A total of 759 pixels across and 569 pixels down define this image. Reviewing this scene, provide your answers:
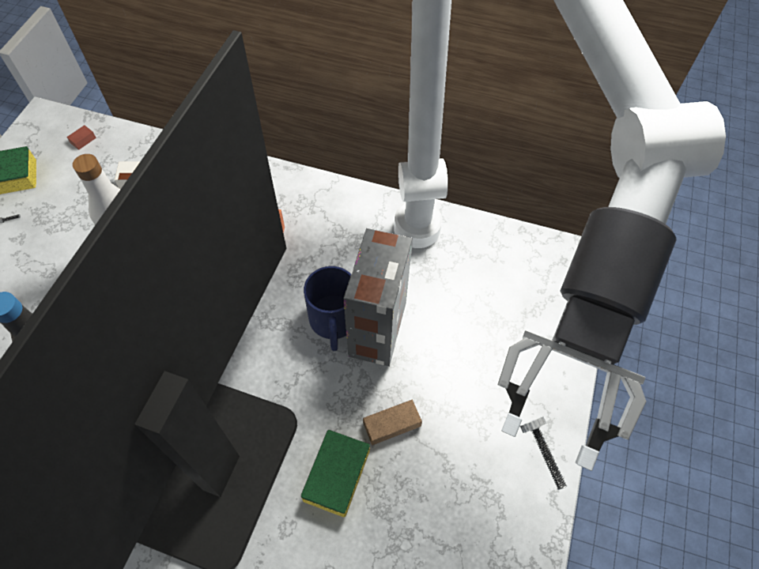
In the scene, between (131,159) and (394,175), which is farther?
(394,175)

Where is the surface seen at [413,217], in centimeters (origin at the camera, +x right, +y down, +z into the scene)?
(5.1, -10.1, 96.5)

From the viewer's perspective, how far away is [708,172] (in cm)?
49.3

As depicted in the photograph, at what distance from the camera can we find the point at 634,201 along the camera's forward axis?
474mm

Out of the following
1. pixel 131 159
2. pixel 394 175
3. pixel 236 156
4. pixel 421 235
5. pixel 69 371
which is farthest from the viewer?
pixel 394 175

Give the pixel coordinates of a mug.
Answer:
(327,297)

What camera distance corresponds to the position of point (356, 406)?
87.7cm

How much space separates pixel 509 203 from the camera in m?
1.26

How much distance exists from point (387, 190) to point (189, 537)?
60.1 cm

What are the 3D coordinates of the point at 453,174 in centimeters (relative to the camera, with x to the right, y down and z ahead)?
(14.4, -21.5, 123.9)

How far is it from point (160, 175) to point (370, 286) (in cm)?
33.0

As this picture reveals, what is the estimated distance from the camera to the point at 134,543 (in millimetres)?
656

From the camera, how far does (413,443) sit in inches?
33.54

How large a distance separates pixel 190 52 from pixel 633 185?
95.6cm

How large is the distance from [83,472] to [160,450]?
13.4 cm

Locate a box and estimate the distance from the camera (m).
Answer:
(377, 295), 0.764 m

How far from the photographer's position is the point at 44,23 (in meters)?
1.98

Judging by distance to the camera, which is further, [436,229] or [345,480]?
[436,229]

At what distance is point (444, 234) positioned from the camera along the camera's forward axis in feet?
3.36
